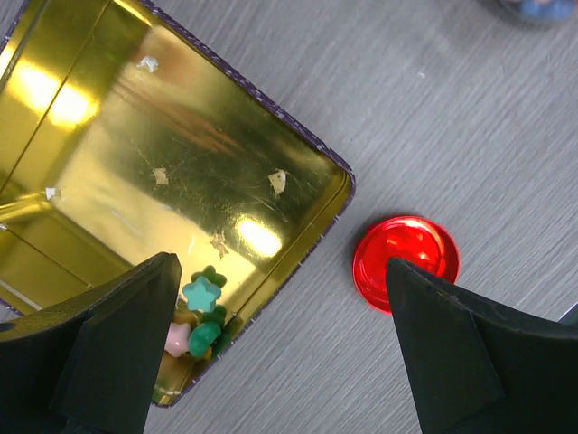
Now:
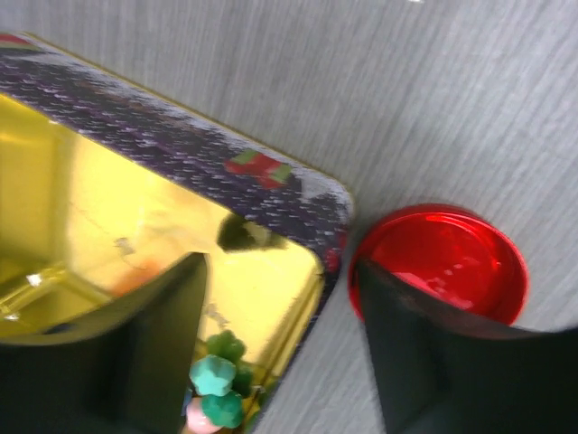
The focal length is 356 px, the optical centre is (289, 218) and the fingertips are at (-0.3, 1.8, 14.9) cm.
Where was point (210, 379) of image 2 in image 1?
[202, 292]
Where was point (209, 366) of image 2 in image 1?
[201, 281]
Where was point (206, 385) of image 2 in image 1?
[196, 297]
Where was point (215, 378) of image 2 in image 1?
[205, 292]
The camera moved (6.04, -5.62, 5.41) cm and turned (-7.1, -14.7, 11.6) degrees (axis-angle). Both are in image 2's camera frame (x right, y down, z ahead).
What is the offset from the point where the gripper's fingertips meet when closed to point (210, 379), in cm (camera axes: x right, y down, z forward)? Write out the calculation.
In image 1: (202, 292)
Lens distortion: small
Without the rotation = (202, 292) rotated by (7.1, 14.7, -11.6) degrees = (307, 252)
Parallax in y = 252 - 379 = -127 px
Pixels from centre = 252 - 218 = 34 px
Depth = (focal length * move down - pixels from centre * move ahead) / parallax = (356 * (-5.62) - 34 * 5.41) / (-127) = (-2000.72 - 183.94) / (-127) = -2184.66 / (-127) = 17.2 cm
Right of the camera = (x - centre x) * depth / focal length = (210 - 289) * 17.2 / 356 = -3.8 cm
Down from the camera = (y - centre y) * depth / focal length = (379 - 218) * 17.2 / 356 = 7.8 cm
From the fingertips = (right, down, depth) - fingertips = (-3.8, 7.8, 17.2) - (-0.3, 1.8, 14.9) = (-3.5, 6.0, 2.3) cm
Between the fingers? no
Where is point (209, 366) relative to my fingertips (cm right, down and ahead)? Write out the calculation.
In image 1: (201, 281)
Lens distortion: small
Without the rotation = (201, 281) rotated by (7.1, 14.7, -11.6) degrees = (304, 242)
Parallax in y = 242 - 366 = -124 px
Pixels from centre = 242 - 218 = 24 px
Depth = (focal length * move down - pixels from centre * move ahead) / parallax = (356 * (-5.62) - 24 * 5.41) / (-124) = (-2000.72 - 129.84) / (-124) = -2130.56 / (-124) = 17.2 cm
Right of the camera = (x - centre x) * depth / focal length = (209 - 289) * 17.2 / 356 = -3.9 cm
Down from the camera = (y - centre y) * depth / focal length = (366 - 218) * 17.2 / 356 = 7.2 cm
From the fingertips = (right, down, depth) - fingertips = (-3.9, 7.2, 17.2) - (-0.3, 1.8, 14.9) = (-3.6, 5.4, 2.3) cm
Between the fingers? no
